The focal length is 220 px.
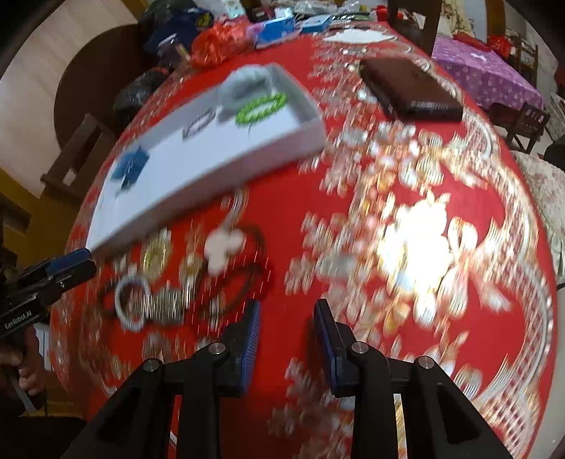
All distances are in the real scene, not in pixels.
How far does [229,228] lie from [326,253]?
0.282ft

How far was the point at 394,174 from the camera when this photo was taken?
161mm

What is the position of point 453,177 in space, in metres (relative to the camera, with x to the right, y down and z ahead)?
(0.144, -0.048, 0.143)

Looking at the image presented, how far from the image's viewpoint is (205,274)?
0.566ft

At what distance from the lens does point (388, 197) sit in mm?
154

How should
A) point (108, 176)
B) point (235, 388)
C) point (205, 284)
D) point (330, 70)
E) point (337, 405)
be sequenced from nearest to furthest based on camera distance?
point (235, 388)
point (337, 405)
point (205, 284)
point (330, 70)
point (108, 176)

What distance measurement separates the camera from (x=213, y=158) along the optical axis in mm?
241

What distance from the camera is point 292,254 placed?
157mm

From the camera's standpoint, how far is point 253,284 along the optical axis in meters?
0.155

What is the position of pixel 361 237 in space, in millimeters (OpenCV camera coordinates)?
(55, 5, 147)

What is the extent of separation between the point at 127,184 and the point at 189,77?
0.491 m

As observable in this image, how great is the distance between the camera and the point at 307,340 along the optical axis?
4.95 inches

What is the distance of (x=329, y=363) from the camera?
7.1 cm

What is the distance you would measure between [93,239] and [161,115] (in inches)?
13.56

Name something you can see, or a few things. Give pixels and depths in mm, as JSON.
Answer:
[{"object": "tray", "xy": [217, 167], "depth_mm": 180}, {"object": "brown leather case", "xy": [410, 90], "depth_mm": 181}]

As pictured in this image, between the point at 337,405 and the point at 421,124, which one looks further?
the point at 421,124

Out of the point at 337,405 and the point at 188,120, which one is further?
the point at 188,120

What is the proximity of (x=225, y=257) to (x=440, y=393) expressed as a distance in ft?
0.528
